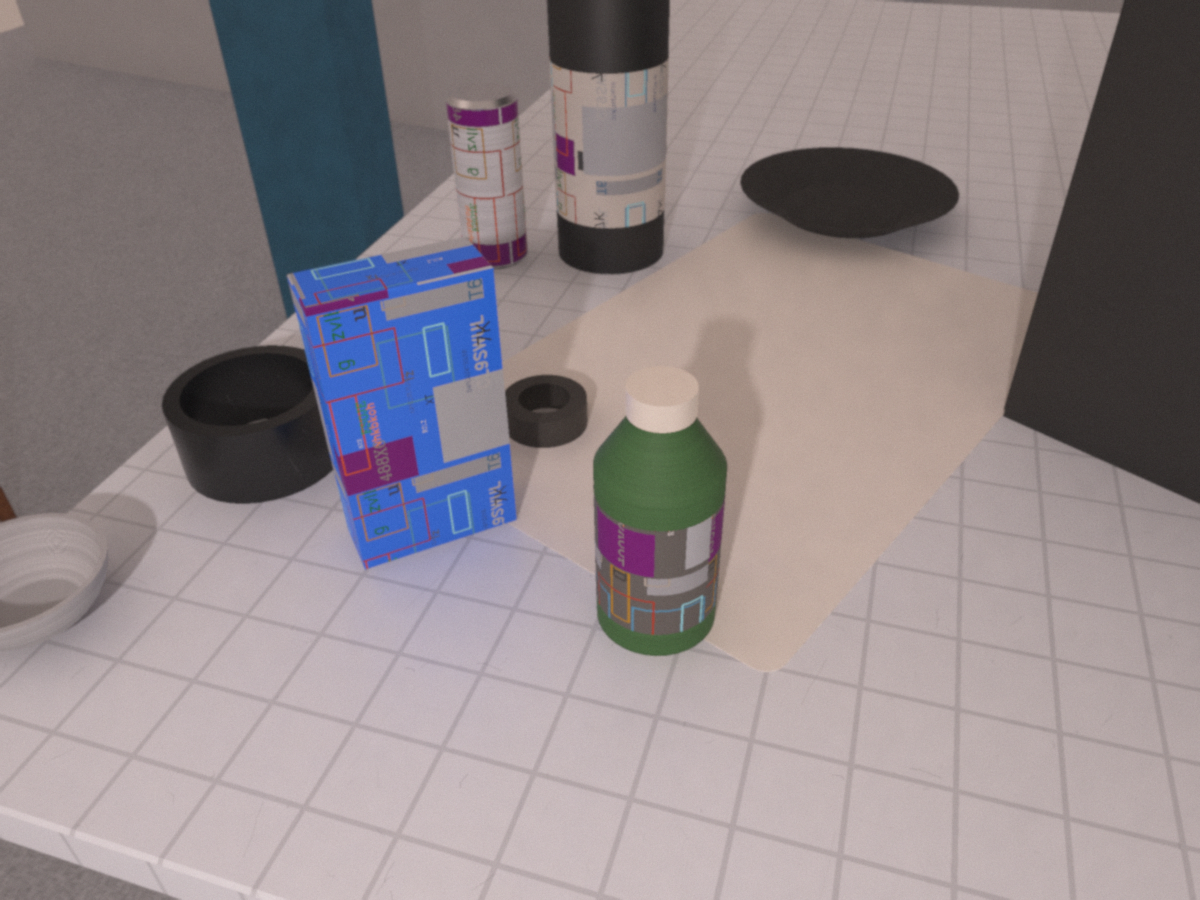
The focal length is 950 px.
Which is further off, the box near <410, 394> or the spot at pixel <263, 390>?
The spot at pixel <263, 390>
Please give distance of the spot at pixel <263, 390> from the bottle near <658, 518>.
Roughly 12.5 inches
Can you tell if the bottle near <658, 518> is more than 10 inches away from the camera? True or false?
True
How much distance lies between the spot at pixel <521, 498> and the box near <410, 394>, point to point?
Roughly 4.5 inches
How far from the spot at pixel <790, 476> is the spot at pixel <22, 545>?
Roughly 16.3 inches
What's the distance to the spot at pixel <521, 498> from the camera position?
Roughly 21.3 inches
What depth does the camera see the spot at pixel <200, 802> at?
Roughly 15.4 inches
